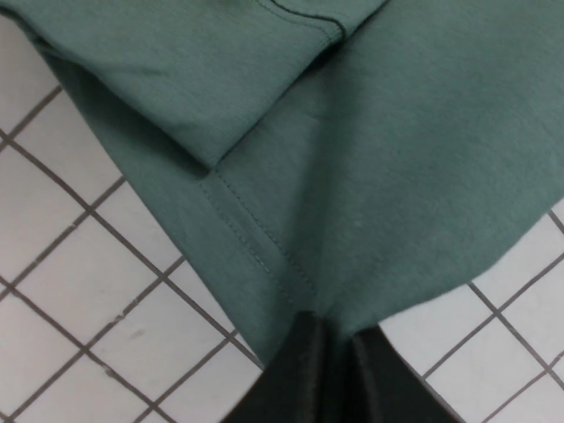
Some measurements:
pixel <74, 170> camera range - 21.6 centimeters
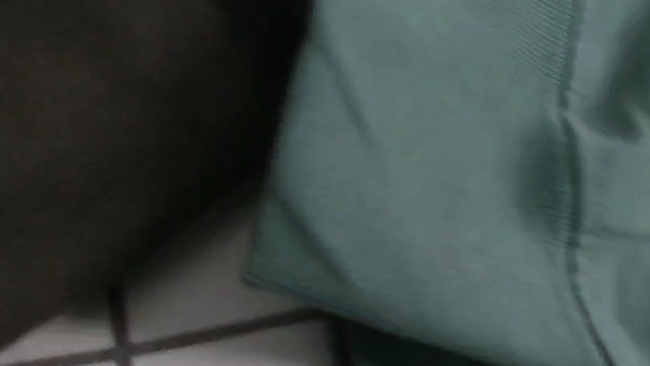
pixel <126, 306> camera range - 16.2 centimeters
